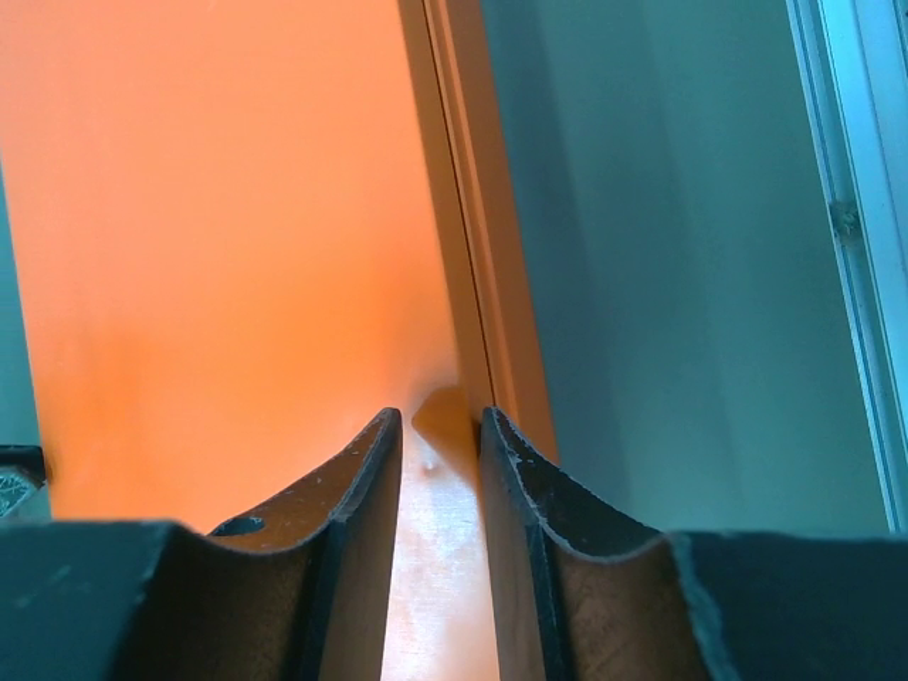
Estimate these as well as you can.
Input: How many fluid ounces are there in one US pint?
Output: 16 US fluid ounces
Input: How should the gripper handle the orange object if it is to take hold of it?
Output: It should align its fingers on either side of the raised edge and close them gently to avoid scratching the glossy surface.
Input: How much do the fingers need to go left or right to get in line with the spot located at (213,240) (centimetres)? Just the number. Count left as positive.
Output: +7.4
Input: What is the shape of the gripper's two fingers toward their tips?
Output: Tapered, narrowing toward the tips
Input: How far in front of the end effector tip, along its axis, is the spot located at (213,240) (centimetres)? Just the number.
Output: 6.0
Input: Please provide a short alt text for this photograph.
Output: A dark two-fingered gripper reaches toward the raised edge of a flat orange panel beside a teal surface.
